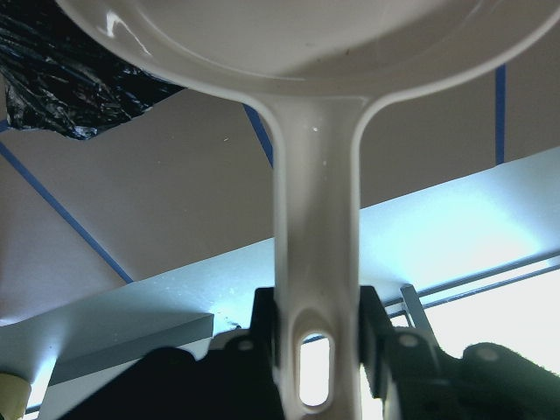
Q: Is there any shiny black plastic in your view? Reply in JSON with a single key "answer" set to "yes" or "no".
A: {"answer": "yes"}
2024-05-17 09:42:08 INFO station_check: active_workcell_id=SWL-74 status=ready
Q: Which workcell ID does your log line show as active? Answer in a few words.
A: SWL-74
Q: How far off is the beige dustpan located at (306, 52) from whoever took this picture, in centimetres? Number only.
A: 19.8
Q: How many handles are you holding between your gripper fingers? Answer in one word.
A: One
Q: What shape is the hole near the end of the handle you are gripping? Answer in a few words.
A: An elongated oval slot
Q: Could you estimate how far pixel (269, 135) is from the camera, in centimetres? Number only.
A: 39.4
